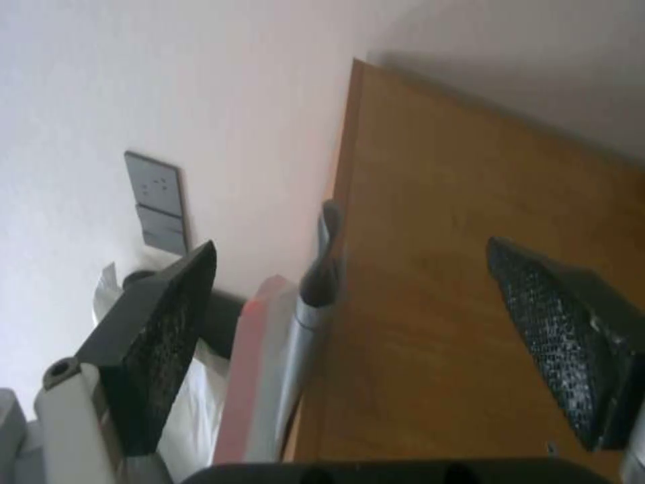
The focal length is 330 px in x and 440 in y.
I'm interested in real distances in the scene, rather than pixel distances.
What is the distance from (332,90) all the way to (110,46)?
0.931 feet

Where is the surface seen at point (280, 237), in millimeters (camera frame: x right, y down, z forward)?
(-77, -4, 587)

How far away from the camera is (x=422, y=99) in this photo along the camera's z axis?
14.17 inches

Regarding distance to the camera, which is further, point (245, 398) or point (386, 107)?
point (386, 107)

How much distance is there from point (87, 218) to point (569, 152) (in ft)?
2.561

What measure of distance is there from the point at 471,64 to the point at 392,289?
261 mm

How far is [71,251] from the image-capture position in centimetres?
69.2

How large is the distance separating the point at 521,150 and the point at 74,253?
32.71 inches

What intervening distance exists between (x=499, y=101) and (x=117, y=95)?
506 mm

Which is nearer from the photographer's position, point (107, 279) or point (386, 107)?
point (386, 107)

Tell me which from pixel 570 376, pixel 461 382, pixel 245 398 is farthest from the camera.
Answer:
pixel 245 398

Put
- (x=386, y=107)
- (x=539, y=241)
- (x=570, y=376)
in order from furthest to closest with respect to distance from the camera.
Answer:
(x=386, y=107), (x=539, y=241), (x=570, y=376)

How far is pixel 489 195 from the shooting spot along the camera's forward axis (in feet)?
1.000

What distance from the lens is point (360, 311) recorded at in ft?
0.709

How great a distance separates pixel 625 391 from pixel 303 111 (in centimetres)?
40.6

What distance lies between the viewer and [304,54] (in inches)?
15.46

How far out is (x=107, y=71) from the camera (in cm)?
43.2

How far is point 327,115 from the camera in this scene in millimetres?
436

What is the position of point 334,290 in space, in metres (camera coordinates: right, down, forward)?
(0.005, 0.017, 0.151)

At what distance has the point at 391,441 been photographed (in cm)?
18.1

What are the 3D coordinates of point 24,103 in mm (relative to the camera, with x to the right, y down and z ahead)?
(-441, -151, 478)

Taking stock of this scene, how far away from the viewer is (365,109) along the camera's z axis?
32.9cm

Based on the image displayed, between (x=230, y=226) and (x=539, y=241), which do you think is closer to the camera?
(x=539, y=241)
